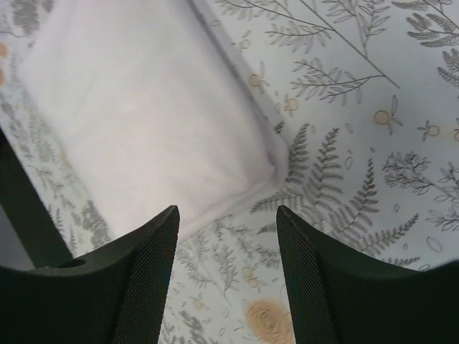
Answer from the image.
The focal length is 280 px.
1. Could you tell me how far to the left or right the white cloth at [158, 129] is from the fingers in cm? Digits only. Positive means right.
-5.6
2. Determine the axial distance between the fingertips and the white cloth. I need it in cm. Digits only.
9.3
